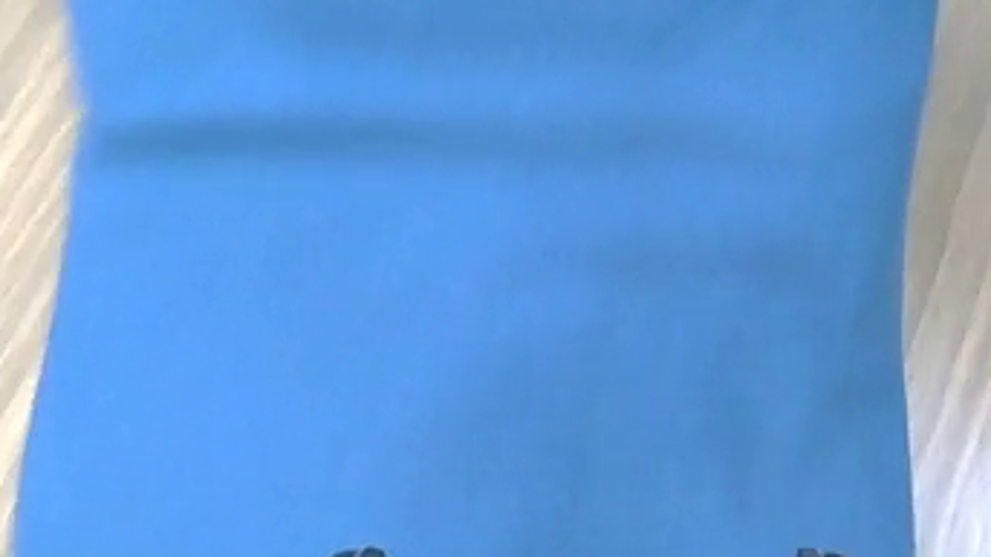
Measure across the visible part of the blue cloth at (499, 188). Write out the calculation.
Actual size ≈ 22.8 cm
Edges: (74, 181), (906, 195)
Size in the image = √((906 - 74)² + (195 - 181)²) = 832 px
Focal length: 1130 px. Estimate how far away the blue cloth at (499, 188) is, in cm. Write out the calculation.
Distance = focal length · actual size / size in the image = 1130 · 22.8 / 832 = 31.0 cm
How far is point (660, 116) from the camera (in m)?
0.309
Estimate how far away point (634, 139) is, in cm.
30.8
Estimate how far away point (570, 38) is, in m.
0.312
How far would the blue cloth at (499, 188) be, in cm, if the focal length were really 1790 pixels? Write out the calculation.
Distance = focal length · actual size / size in the image = 1790 · 22.8 / 832 = 49.1 cm
